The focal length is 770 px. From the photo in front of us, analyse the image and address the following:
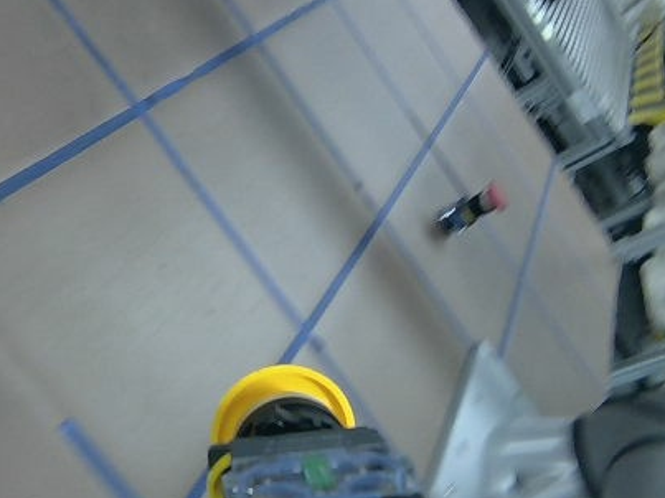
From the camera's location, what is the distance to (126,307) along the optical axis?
531 mm

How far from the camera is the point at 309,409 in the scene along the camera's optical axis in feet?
0.620

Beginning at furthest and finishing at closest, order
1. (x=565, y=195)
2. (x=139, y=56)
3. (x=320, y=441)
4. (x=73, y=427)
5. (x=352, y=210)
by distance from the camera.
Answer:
(x=565, y=195) → (x=352, y=210) → (x=139, y=56) → (x=73, y=427) → (x=320, y=441)

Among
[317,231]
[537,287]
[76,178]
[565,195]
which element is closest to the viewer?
[76,178]

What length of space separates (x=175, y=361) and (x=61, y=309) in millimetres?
95

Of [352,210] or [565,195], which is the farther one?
[565,195]

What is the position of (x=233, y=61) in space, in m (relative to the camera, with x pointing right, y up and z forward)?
(-0.102, 0.192, 0.788)

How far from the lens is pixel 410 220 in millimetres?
938

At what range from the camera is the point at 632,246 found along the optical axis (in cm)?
157.7

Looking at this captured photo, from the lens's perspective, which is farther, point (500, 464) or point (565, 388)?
point (565, 388)

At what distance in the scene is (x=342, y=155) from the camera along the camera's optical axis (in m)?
0.877

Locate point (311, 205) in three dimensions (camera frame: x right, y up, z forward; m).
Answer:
(-0.022, 0.044, 0.780)

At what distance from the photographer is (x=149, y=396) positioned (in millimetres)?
511

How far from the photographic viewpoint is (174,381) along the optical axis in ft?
1.755

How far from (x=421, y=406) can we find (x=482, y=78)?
79.3 cm

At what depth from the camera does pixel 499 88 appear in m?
1.455

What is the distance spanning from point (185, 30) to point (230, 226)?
21.5cm

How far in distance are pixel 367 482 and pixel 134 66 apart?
0.583m

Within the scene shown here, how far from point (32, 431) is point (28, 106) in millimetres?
242

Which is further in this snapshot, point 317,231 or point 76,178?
point 317,231

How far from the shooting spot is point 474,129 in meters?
1.251

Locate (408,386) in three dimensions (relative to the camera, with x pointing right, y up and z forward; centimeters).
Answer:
(7.6, -13.9, 77.3)

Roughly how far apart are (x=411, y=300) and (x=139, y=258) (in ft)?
1.235
